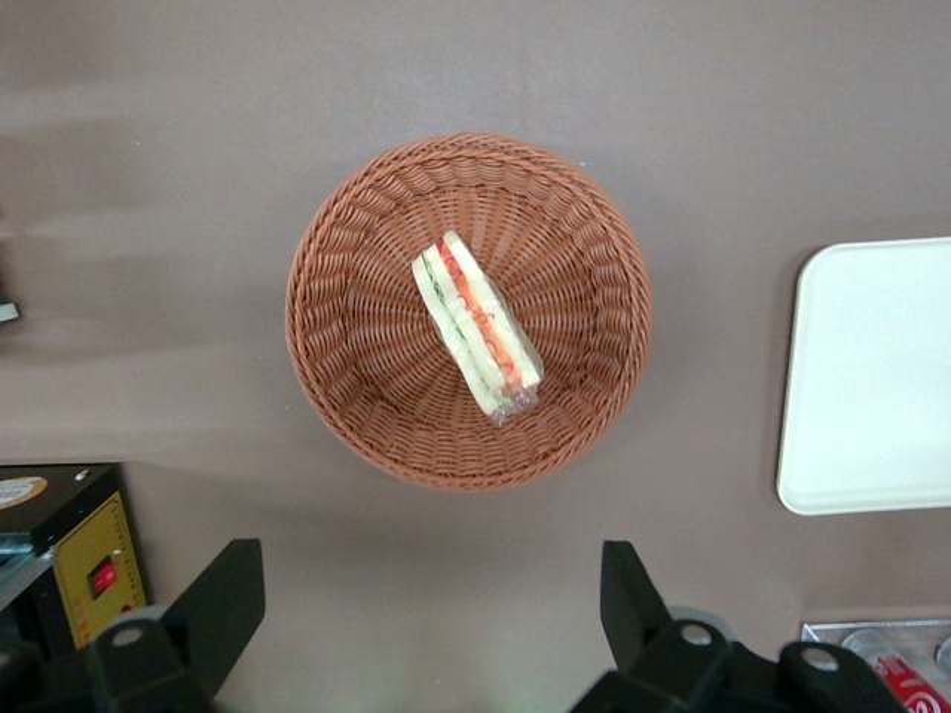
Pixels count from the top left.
### Which would hide a larger part of the camera image when carried close to the lens, the basket seen at <550, 238> or the sandwich?
(A) the sandwich
(B) the basket
(B) the basket

### If the length of the sandwich is found by multiplying the length of the basket seen at <550, 238> by some factor, would a factor smaller than 1 be wrong?
(A) no
(B) yes
(A) no

